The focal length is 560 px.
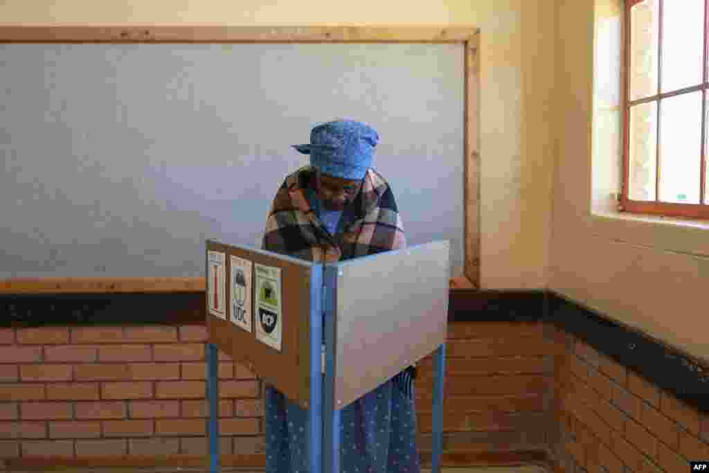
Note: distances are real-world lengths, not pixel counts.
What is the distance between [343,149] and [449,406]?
160 cm

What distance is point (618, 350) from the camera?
199cm

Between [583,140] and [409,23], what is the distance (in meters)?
0.91

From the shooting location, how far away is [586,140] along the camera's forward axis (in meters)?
2.24

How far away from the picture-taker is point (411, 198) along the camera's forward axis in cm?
255

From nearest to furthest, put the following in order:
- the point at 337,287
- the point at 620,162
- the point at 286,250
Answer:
the point at 337,287 < the point at 286,250 < the point at 620,162

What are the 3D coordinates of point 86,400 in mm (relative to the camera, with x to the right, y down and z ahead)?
(-1255, 768, 2621)

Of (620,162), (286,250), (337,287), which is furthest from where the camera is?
(620,162)

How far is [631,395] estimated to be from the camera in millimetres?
1962

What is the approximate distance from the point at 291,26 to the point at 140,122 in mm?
792

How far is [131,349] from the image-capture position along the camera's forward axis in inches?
102

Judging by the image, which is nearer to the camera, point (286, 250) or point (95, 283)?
point (286, 250)

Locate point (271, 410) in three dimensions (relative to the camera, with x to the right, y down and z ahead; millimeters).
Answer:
(-258, 542, 1747)

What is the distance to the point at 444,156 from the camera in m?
2.54

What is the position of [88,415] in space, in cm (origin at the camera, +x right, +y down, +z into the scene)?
(-125, 84, 263)

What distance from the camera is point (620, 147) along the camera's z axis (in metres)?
2.21

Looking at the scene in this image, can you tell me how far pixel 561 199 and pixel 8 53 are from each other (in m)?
2.51

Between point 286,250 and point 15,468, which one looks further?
point 15,468

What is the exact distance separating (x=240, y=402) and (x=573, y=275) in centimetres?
160

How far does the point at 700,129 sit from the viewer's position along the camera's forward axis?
1773mm

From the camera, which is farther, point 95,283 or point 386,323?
point 95,283

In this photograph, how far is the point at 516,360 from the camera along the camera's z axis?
2.62 m

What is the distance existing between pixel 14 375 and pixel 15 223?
712 millimetres
